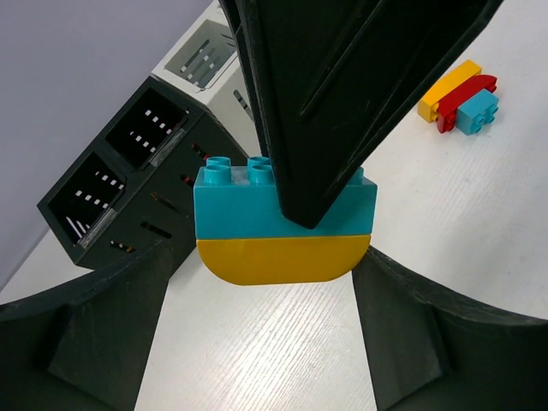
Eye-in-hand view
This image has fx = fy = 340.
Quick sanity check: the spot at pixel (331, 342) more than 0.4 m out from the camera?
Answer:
nope
